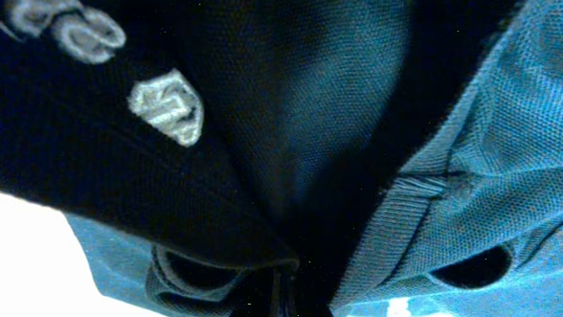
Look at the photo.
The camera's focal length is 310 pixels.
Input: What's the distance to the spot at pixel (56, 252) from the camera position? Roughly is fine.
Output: About 8 inches.
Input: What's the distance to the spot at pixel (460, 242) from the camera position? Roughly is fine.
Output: About 3 inches.
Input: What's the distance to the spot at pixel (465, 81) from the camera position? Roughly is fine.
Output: About 3 inches.
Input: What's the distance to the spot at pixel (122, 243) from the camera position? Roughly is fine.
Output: About 7 inches.
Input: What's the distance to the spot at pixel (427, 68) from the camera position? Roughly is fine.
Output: About 3 inches.
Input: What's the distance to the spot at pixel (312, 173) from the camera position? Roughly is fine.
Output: About 4 inches.
